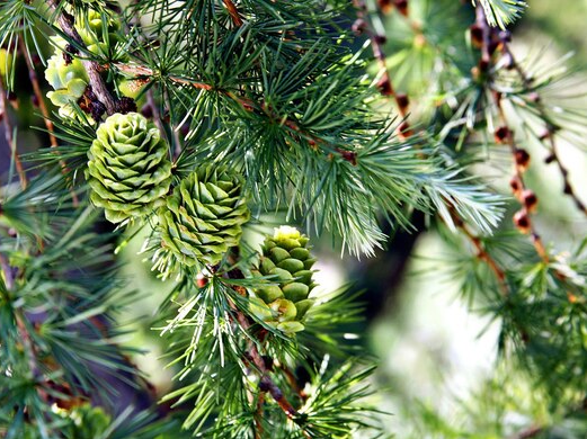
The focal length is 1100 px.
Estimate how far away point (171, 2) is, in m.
0.34
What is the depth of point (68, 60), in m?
0.34
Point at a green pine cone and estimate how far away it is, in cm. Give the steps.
Position in the image: (127, 168)
Opposite edges: (125, 222), (130, 113)
Span in pixels = √((130 - 125)² + (222 - 113)²) = 109 px
Physical span ≈ 3.2 cm
Depth = focal length × physical span / span in pixels = 1100 × 3.2 / 109 = 32.3 cm
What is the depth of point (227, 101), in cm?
33.4
